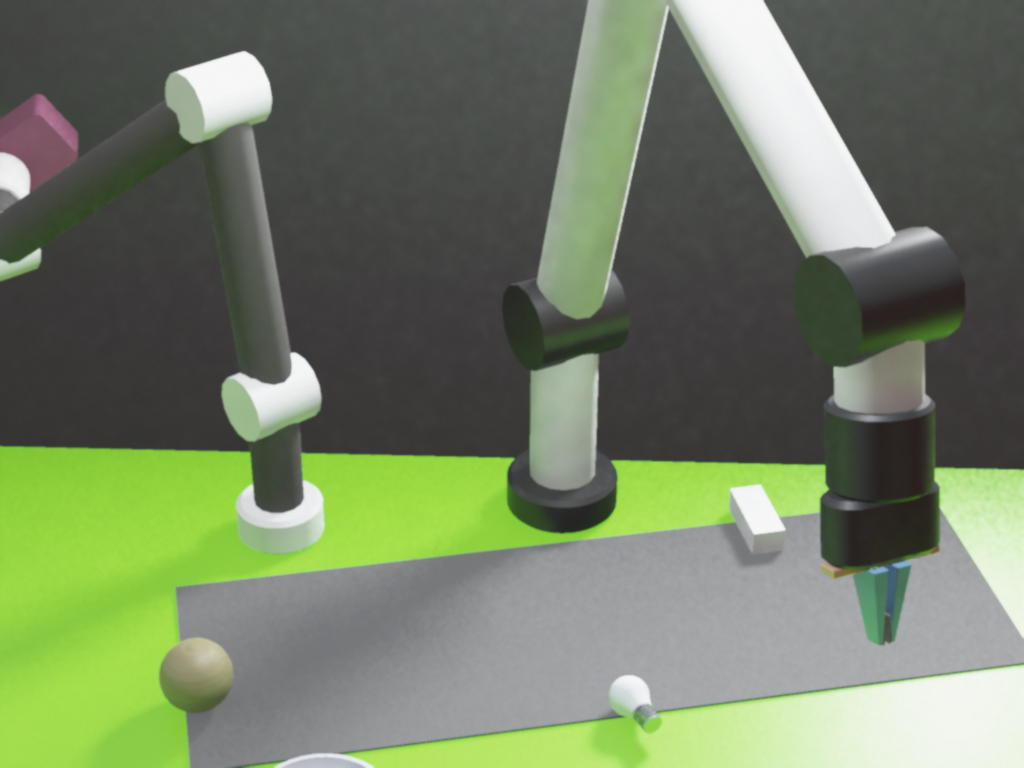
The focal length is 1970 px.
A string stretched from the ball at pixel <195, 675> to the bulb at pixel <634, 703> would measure 0.33 m.
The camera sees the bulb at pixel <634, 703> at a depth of 1.49 m.
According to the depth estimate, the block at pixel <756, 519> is 1.69 m from the camera.
